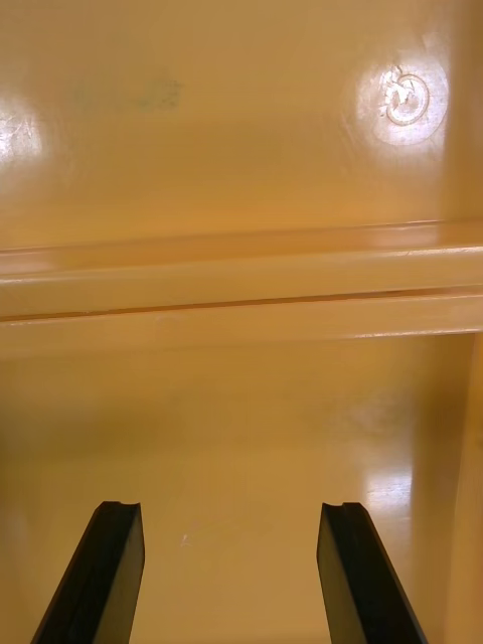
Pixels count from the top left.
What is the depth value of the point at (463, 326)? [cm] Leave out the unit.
14.2
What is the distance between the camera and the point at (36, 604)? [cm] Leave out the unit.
25.6
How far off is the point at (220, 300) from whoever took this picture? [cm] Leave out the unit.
13.9
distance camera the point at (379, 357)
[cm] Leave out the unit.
21.4
